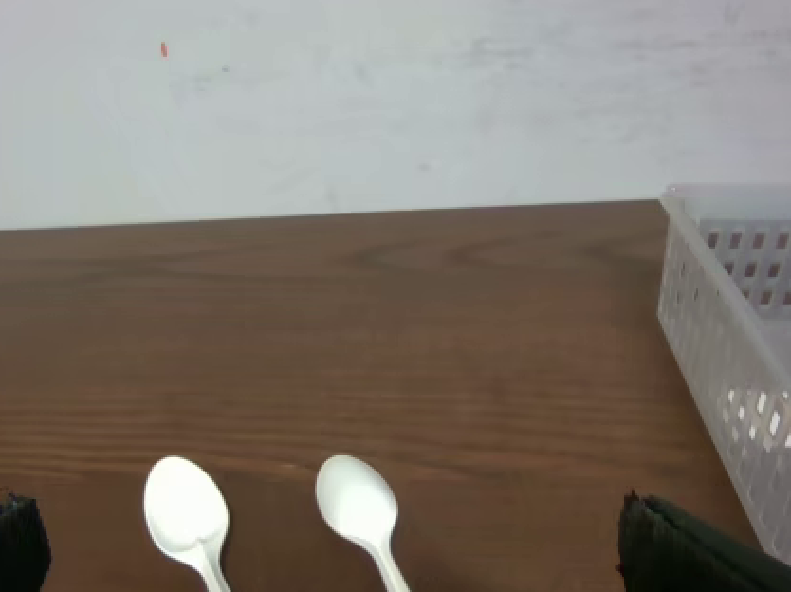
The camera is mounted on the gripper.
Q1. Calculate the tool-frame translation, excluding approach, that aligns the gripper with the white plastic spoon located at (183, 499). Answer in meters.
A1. Left by 0.070 meters; down by 0.144 meters

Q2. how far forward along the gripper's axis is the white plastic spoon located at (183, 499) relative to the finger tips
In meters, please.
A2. 0.161 meters

